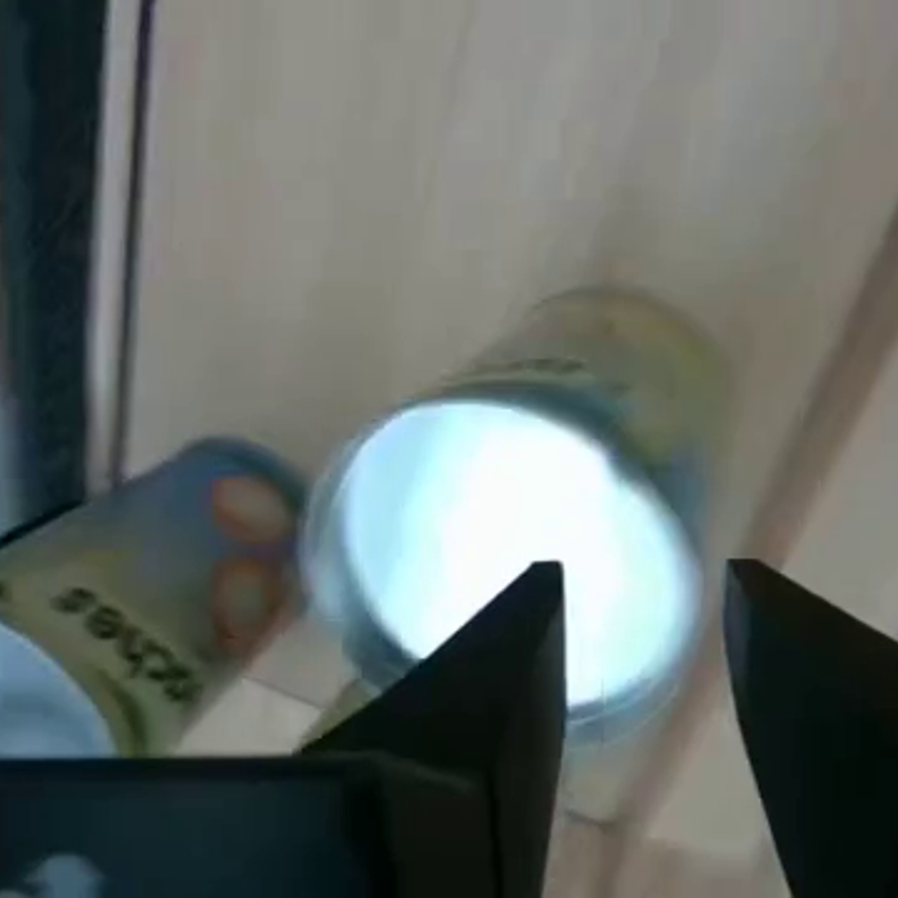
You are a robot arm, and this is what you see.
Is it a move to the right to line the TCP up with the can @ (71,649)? No
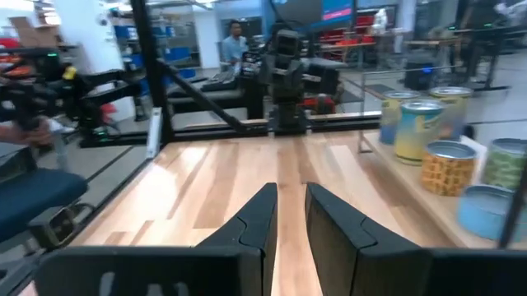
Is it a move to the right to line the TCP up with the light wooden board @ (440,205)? Yes
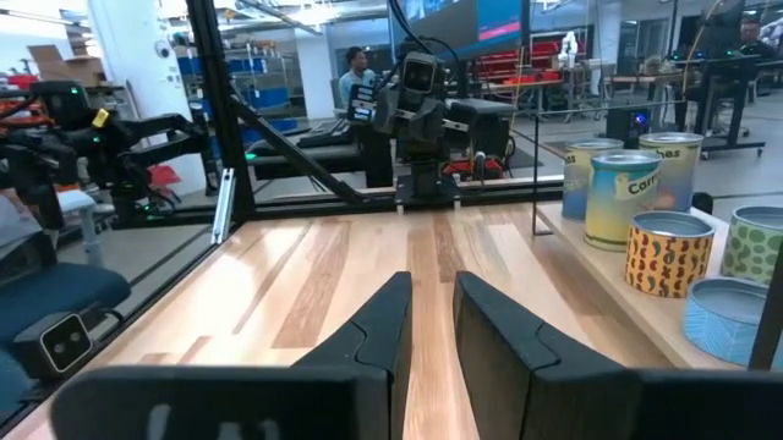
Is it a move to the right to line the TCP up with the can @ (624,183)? Yes
